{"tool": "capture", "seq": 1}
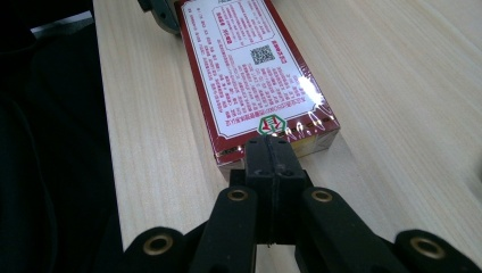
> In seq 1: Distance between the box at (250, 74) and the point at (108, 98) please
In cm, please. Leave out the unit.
10.1
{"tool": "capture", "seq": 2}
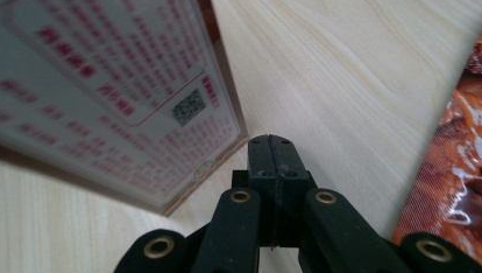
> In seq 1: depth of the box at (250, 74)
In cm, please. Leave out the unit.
12.9
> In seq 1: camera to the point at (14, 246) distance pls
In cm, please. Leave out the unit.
16.3
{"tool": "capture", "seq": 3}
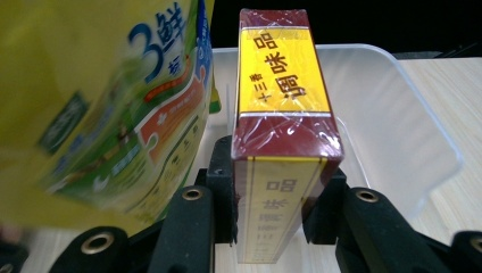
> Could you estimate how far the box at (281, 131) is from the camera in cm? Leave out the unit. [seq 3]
5.4
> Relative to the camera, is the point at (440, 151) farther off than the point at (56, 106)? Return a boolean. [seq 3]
True
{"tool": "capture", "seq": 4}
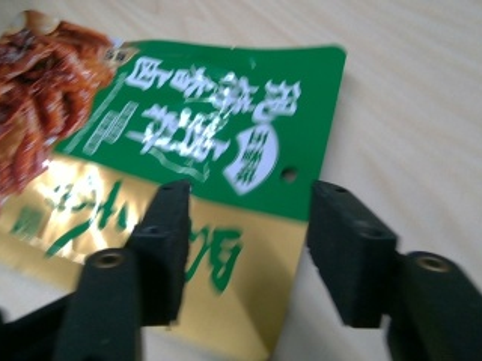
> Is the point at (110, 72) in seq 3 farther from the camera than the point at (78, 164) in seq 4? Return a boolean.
False
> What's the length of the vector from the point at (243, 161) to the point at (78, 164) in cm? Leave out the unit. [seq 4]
8.4
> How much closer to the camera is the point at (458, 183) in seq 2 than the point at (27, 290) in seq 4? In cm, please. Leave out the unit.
3.6
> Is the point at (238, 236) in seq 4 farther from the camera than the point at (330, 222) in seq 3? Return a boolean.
True
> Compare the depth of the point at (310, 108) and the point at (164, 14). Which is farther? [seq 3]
point at (164, 14)
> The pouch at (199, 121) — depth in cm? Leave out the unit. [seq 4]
17.3
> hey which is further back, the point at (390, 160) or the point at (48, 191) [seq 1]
point at (48, 191)
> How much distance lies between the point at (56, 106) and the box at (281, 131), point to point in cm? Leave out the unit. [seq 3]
6.4
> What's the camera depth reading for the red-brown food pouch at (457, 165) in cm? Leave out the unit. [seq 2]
10.9
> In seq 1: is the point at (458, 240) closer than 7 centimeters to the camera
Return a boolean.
False
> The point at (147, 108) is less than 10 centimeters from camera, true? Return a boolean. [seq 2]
True
